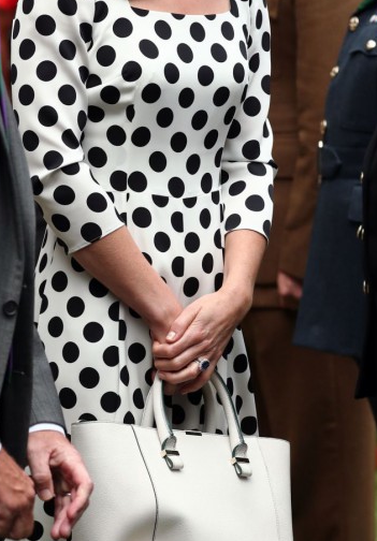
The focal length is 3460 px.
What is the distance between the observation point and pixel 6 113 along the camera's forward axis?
494 cm

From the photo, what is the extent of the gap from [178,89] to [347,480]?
110 inches

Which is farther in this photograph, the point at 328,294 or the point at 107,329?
the point at 328,294

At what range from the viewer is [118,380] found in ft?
20.0

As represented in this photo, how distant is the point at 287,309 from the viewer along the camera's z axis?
349 inches

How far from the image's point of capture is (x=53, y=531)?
5.31 meters

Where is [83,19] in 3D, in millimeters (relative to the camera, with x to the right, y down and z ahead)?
(-186, -444, 6121)

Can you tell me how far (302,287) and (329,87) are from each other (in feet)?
1.69

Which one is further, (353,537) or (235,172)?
(353,537)

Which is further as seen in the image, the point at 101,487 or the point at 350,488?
the point at 350,488

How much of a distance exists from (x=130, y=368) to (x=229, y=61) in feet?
1.99

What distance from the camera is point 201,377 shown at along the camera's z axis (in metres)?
6.18

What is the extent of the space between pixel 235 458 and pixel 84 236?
47 cm

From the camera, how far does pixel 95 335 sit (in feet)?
20.0

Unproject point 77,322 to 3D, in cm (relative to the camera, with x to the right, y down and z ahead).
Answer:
(-20, 9, 613)

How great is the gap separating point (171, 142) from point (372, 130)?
197cm

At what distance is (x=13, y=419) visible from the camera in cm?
505

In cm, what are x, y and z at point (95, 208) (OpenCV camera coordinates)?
(-16, -11, 602)

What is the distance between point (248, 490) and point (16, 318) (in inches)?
42.7

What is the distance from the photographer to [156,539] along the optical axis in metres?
5.70

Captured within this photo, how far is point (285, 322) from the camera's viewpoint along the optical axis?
29.1 ft
